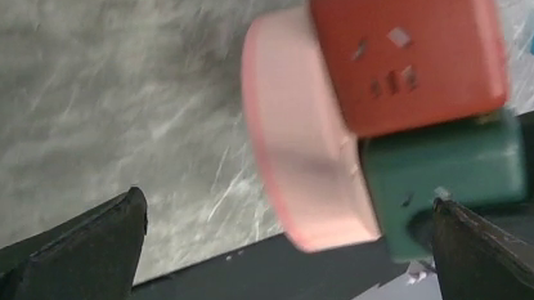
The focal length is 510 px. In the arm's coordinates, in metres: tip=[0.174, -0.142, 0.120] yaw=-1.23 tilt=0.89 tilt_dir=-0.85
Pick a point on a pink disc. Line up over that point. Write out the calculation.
Pink disc: pixel (290, 143)
Spot straight below the gripper: (94, 87)
Offset right in the picture ≈ 0.024 m
Offset up in the picture ≈ 0.000 m
Picture right, in the arm's axes = (cos(yaw), sin(yaw)) = (cos(-1.23), sin(-1.23)) = (0.334, -0.942)
Picture up, in the arm's axes = (-sin(yaw), cos(yaw)) = (0.942, 0.334)
Move = offset right × picture right + offset up × picture up = 0.024 × (0.334, -0.942) + 0.000 × (0.942, 0.334) = (0.008, -0.023) m
New position = tip + move = (0.174, -0.142) + (0.008, -0.023) = (0.182, -0.165) m
Length of the move = √(0.008² + (-0.023)²) = 0.024 m
Lined up before the move (within 0.02 m)? 0.024 ≥ 0.02, so no
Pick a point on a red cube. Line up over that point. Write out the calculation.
Red cube: pixel (412, 39)
Spot straight below the gripper: (94, 87)
Offset right in the picture ≈ 0.054 m
Offset up in the picture ≈ 0.037 m
Picture right, in the arm's axes = (cos(yaw), sin(yaw)) = (cos(-1.23), sin(-1.23)) = (0.334, -0.942)
Picture up, in the arm's axes = (-sin(yaw), cos(yaw)) = (0.942, 0.334)
Move = offset right × picture right + offset up × picture up = 0.054 × (0.334, -0.942) + 0.037 × (0.942, 0.334) = (0.053, -0.039) m
New position = tip + move = (0.174, -0.142) + (0.053, -0.039) = (0.227, -0.181) m
Length of the move = √(0.053² + (-0.039)²) = 0.066 m
Lined up before the move (within 0.02 m)? 0.066 ≥ 0.02, so no
